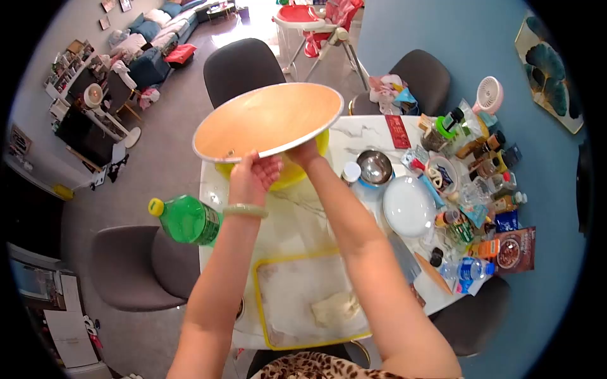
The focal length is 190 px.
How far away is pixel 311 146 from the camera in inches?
17.22

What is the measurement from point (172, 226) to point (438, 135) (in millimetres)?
872

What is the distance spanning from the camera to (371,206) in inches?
23.00

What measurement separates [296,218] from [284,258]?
12.5 cm

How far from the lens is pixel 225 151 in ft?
1.227

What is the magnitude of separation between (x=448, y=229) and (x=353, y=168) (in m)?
0.434

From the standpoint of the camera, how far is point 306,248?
53.6 cm

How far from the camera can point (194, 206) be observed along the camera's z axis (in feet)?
1.181

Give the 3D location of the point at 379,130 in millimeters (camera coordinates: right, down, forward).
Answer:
(323, -224, 679)

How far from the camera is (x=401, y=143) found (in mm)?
650

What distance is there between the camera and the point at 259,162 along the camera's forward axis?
0.355 m

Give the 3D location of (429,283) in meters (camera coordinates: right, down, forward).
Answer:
(0.441, 0.314, 0.467)

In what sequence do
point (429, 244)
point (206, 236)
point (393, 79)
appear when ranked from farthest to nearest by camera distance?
point (393, 79) > point (429, 244) > point (206, 236)

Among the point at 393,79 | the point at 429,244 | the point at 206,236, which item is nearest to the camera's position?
the point at 206,236

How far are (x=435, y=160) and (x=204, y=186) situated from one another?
84.5 cm

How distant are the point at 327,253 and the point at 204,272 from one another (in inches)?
13.66

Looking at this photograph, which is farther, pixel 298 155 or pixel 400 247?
pixel 400 247

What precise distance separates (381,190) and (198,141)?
560 millimetres

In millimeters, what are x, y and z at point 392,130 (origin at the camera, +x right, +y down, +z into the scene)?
(381, -225, 669)

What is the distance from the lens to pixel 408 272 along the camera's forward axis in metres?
0.503

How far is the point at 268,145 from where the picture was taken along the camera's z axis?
0.359 metres

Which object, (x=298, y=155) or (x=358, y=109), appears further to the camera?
(x=358, y=109)

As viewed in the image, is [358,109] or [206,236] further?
[358,109]
